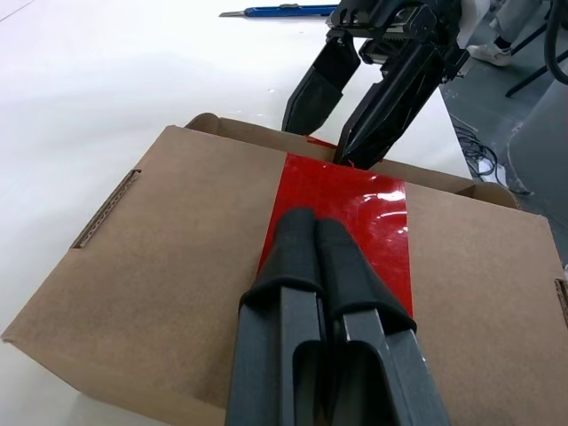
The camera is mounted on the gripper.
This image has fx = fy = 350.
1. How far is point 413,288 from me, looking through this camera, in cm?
approx. 10.7 cm
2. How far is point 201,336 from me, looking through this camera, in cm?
approx. 9.2 cm
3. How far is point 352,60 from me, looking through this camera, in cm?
approx. 20.5 cm
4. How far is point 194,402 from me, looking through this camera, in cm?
approx. 8.4 cm
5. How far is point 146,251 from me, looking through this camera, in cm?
approx. 10.8 cm
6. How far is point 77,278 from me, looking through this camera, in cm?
approx. 10.0 cm
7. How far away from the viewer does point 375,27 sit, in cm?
approx. 15.9 cm
